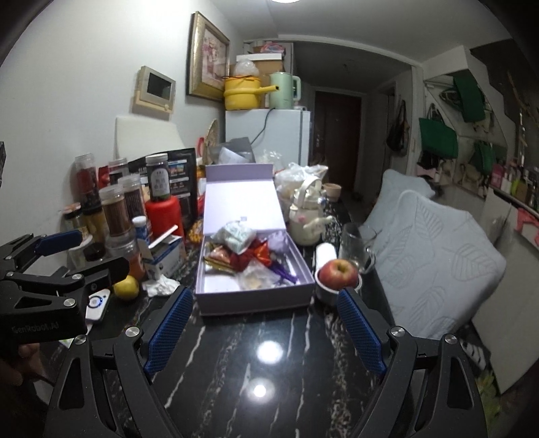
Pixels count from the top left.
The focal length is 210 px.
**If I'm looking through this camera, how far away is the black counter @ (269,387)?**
24.0 cm

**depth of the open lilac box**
36.0 cm

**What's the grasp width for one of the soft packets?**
7.9 cm

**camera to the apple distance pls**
36.2 cm

